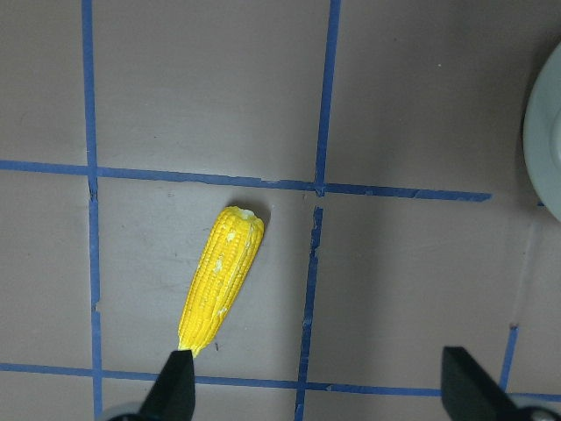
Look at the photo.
How far is point (x=245, y=404) from point (x=299, y=171)?
Options: 62.7 cm | 28.7 cm
-> 28.7 cm
Straight-line distance, point (x=354, y=353) to point (x=198, y=261)?
Options: 38.0 cm | 11.6 cm | 6.4 cm | 21.0 cm
-> 21.0 cm
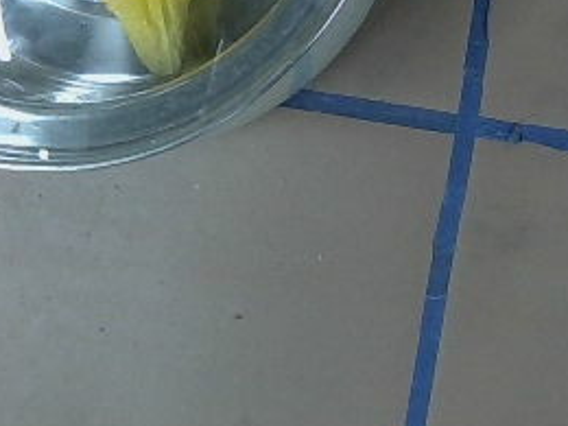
How far is point (x=407, y=221) from point (x=403, y=66)?
Options: 7.5 cm | 16.2 cm | 35.3 cm
-> 7.5 cm
Straight-line distance, point (x=3, y=77) to point (x=53, y=46)?
Options: 3.2 cm | 4.9 cm | 7.5 cm
-> 3.2 cm
